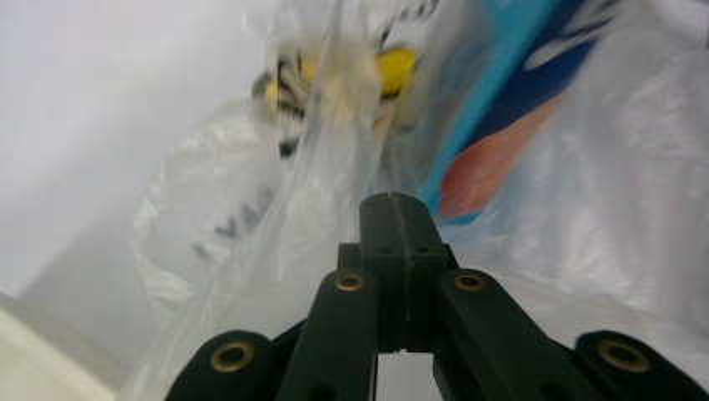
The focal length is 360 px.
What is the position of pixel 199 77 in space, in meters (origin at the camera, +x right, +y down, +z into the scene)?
(-0.103, -0.082, 0.240)

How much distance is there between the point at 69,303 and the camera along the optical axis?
0.170 m

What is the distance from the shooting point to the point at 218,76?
0.794ft

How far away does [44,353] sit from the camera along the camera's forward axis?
0.514 ft

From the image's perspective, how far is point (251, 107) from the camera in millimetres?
230

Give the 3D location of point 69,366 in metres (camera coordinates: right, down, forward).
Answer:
(-0.124, 0.072, 0.155)

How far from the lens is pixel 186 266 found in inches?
7.23

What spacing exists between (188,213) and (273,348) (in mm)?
157

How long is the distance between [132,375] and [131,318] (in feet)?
0.086

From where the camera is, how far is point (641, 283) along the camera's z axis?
0.202 m

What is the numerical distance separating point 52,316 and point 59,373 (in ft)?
0.090

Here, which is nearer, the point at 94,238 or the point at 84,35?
the point at 94,238

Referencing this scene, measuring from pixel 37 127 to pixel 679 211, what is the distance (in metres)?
0.392

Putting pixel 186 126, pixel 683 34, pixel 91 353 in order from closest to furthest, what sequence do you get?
pixel 91 353
pixel 186 126
pixel 683 34

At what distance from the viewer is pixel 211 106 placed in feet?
0.755

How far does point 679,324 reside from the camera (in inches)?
7.82

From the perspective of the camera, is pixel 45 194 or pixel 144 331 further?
pixel 45 194

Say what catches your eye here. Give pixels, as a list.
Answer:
- bag film (253,208)
- pouch (504,126)
